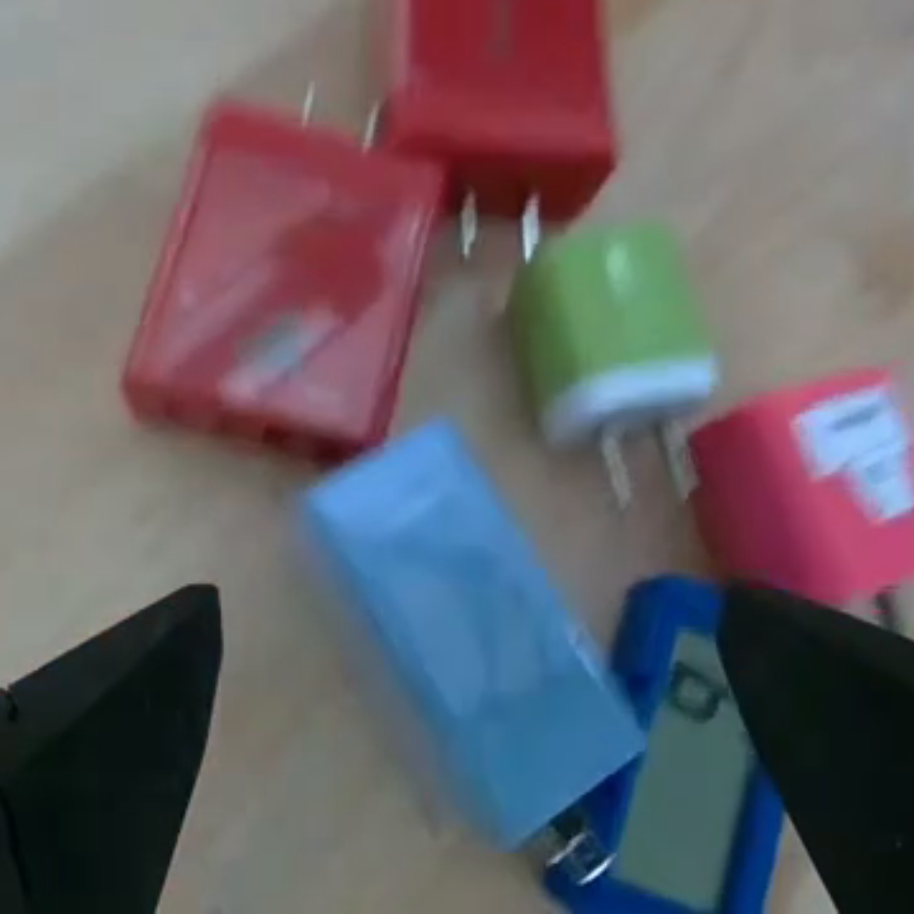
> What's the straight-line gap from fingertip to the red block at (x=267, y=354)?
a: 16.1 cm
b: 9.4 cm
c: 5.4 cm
c
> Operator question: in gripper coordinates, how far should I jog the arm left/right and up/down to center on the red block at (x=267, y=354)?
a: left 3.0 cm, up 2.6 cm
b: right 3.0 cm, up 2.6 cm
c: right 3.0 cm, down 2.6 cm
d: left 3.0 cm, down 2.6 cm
a
